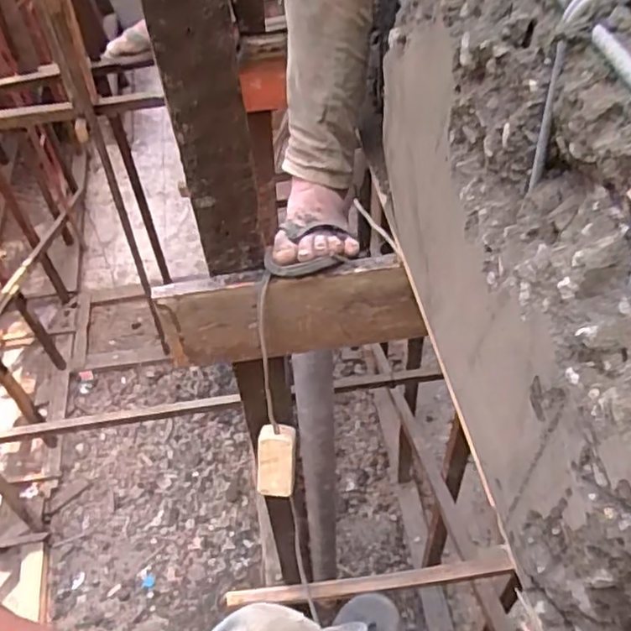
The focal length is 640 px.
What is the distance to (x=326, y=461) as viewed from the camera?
2.157 metres

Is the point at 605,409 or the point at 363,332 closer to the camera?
the point at 605,409

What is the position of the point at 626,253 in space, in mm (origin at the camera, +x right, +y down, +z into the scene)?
(172, -34, 356)

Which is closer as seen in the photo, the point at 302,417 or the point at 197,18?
the point at 197,18

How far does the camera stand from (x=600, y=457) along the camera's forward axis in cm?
36.4

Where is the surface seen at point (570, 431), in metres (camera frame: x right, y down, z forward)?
(0.155, 0.071, 0.391)

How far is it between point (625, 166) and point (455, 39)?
209 millimetres

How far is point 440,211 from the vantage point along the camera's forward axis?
584 mm

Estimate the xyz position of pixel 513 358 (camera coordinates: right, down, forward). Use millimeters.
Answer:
(144, 31, 469)

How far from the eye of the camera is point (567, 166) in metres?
0.434

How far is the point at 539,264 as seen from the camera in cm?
43.7

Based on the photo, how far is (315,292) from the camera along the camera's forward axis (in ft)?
2.551

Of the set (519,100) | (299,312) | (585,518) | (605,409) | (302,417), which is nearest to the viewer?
(605,409)

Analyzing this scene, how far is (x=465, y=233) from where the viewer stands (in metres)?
0.527

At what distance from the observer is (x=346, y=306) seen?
0.804 meters

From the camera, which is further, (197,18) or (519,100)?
(197,18)

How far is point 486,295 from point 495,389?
0.078 metres

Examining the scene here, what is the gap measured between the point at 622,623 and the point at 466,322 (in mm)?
249

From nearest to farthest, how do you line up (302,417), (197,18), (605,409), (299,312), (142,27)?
(605,409), (197,18), (299,312), (142,27), (302,417)

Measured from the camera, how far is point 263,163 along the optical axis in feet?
4.388

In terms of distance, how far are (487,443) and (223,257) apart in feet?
1.181

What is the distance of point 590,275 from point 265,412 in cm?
69.6

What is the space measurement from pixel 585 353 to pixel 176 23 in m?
0.409
